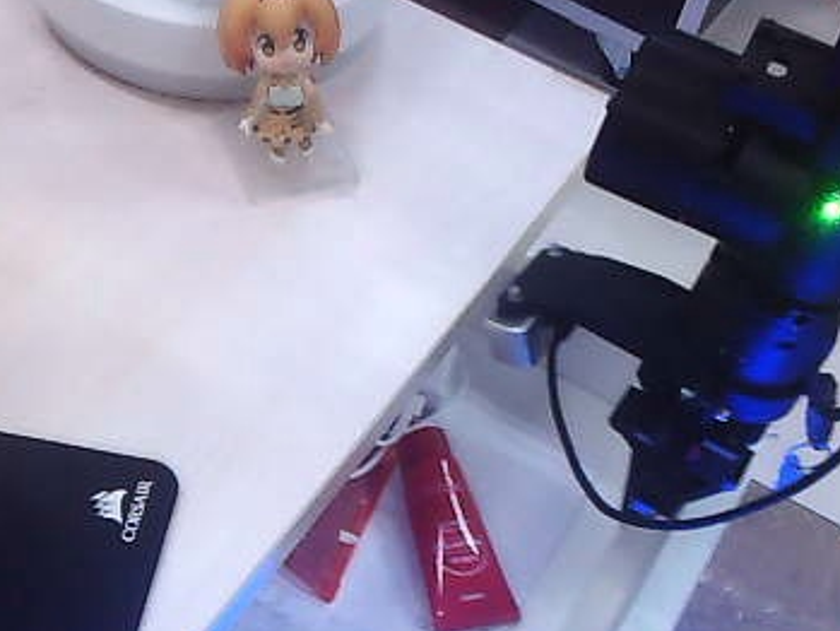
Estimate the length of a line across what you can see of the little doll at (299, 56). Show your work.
True size ~ 4.7 cm
Edge pixels: (240, 70), (338, 48)
Size in the image = sqrt((338 - 240)**2 + (70 - 48)**2) = 100 px
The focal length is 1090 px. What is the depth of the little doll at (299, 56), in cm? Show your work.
Depth = focal length * true size / size in the image = 1090 * 4.7 / 100 = 51.2 cm
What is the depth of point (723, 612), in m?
1.292
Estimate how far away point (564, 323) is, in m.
0.486
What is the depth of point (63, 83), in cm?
58.0
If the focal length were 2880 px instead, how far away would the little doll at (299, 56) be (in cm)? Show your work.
Depth = focal length * true size / size in the image = 2880 * 4.7 / 100 = 135.4 cm
